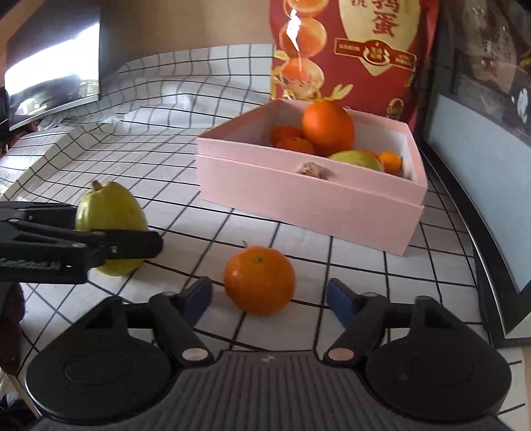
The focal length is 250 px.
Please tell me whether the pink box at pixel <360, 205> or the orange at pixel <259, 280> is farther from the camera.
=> The pink box.
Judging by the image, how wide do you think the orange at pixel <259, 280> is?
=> 4.1 cm.
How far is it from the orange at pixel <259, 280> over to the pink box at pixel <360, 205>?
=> 9.7 cm.
